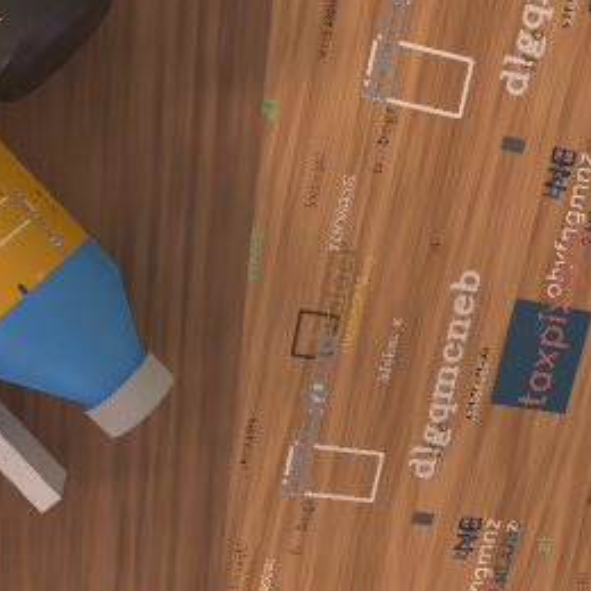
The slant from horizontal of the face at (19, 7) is 2°.
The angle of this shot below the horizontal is 74°.
